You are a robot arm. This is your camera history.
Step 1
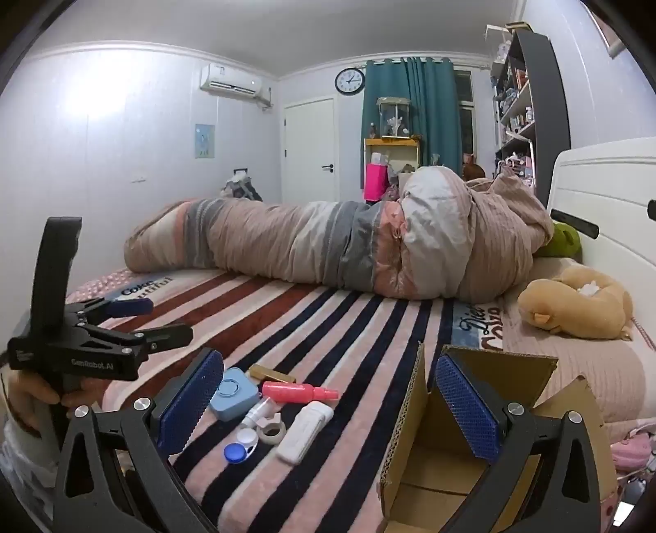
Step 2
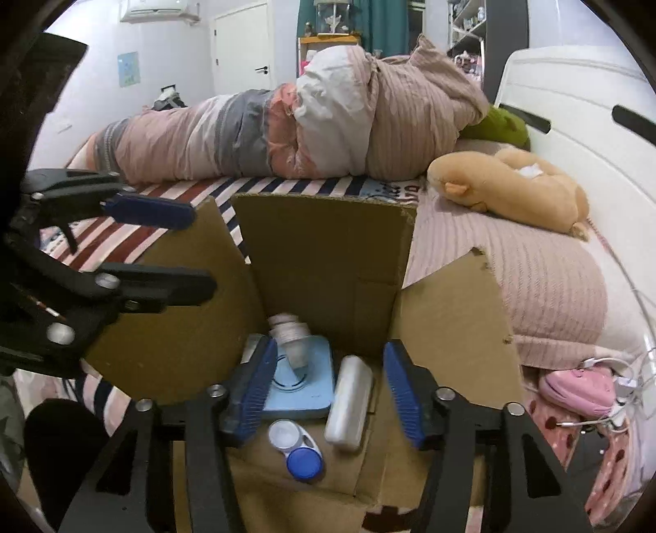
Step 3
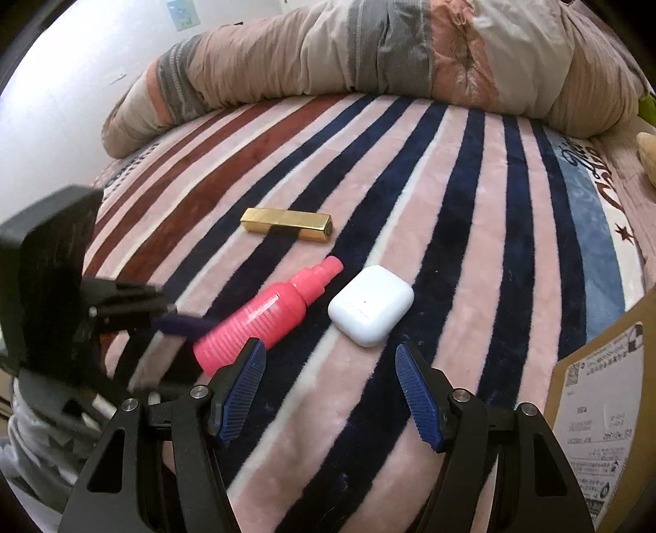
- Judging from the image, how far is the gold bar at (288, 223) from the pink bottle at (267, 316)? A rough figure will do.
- 0.09 m
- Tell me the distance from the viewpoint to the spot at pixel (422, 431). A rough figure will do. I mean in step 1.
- 0.26 m
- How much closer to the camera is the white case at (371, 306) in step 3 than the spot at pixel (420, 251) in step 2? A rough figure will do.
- 0.18 m
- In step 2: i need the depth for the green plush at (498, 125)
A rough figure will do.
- 0.49 m
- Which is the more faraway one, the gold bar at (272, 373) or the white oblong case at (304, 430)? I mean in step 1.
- the gold bar
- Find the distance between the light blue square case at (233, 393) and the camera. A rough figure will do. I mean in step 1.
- 0.34 m
